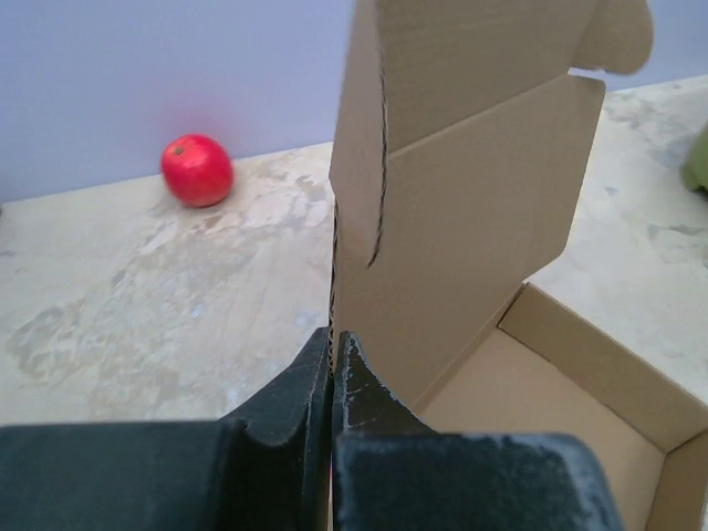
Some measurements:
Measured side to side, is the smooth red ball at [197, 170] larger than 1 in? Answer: Yes
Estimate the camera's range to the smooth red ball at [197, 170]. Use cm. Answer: 45.9 cm
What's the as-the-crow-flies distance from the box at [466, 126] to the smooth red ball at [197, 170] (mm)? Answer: 355 mm
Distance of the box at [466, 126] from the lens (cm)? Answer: 18.4 cm
